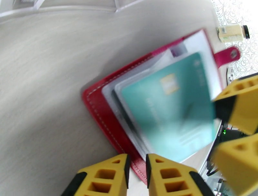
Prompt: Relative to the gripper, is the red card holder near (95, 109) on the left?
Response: yes

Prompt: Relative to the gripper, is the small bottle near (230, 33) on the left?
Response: no

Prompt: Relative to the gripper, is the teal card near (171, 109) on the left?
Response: no

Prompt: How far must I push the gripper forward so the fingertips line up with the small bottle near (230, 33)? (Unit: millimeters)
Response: 261 mm

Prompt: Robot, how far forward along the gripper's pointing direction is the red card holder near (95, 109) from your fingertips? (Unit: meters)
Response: 0.008 m

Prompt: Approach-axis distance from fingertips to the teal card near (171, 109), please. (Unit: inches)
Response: 0.4 in

